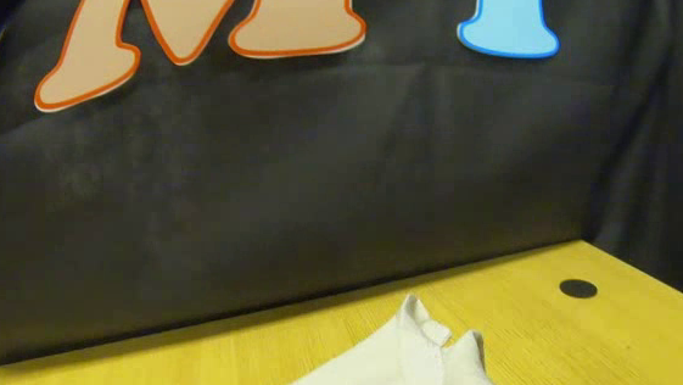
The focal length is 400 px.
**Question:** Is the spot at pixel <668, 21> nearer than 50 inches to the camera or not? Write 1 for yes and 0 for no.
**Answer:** 1

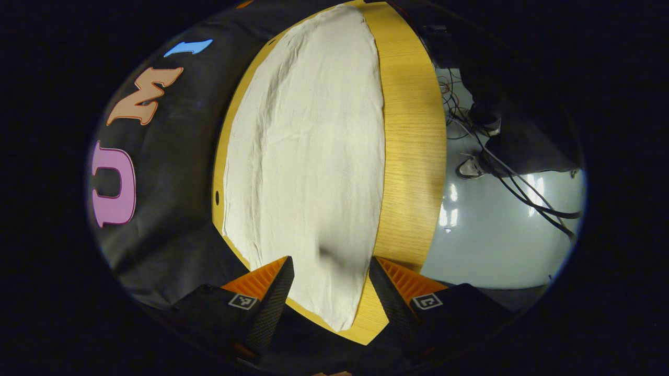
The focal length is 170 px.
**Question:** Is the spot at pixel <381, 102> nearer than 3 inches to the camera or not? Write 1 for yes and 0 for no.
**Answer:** 0

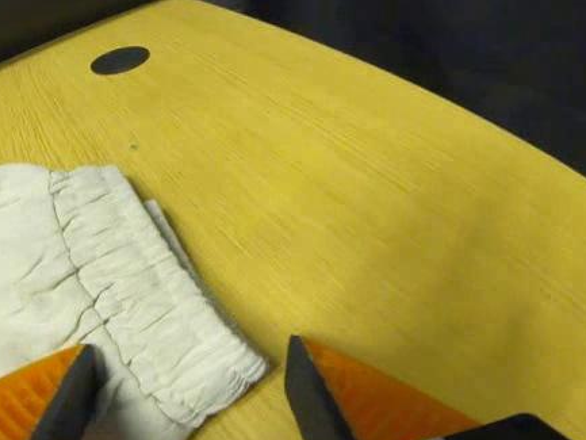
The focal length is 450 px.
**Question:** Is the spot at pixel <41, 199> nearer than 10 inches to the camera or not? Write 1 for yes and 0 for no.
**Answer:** 1

